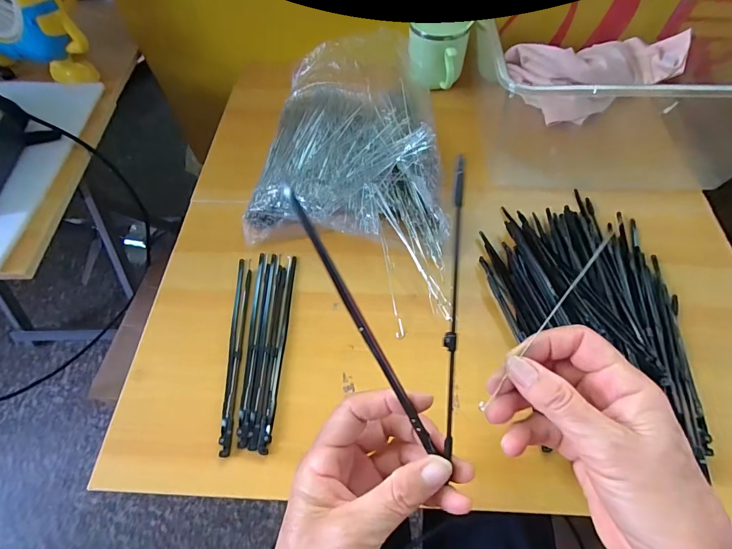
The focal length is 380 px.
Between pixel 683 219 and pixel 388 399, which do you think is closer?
pixel 388 399

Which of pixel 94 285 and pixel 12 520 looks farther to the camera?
pixel 94 285

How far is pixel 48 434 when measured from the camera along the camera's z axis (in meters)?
0.819

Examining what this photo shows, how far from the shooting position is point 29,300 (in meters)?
1.001

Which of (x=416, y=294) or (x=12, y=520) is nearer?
(x=416, y=294)

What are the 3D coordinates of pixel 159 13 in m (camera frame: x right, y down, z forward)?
(-0.293, -0.370, 0.544)

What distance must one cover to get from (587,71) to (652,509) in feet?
1.638

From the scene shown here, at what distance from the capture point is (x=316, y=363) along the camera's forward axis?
351mm

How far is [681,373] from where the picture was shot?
320 mm

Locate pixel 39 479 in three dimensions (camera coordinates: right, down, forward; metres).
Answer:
(-0.652, 0.410, 0.767)

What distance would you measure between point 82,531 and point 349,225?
2.665 feet

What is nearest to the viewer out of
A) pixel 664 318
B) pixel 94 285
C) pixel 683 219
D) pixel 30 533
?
pixel 664 318

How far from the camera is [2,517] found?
0.739 m

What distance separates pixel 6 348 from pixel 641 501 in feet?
4.047

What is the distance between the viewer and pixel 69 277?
1.042m

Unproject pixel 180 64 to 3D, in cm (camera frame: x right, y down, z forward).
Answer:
(-29.0, -32.8, 60.1)

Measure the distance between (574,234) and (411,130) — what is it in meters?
0.207

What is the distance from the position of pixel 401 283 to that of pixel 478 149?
203 mm

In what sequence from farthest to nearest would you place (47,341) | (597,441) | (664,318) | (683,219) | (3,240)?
(47,341) → (3,240) → (683,219) → (664,318) → (597,441)

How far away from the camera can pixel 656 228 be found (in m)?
0.415

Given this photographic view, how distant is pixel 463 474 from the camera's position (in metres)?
0.211

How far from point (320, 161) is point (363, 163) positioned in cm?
4.6

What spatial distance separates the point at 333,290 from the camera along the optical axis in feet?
1.276
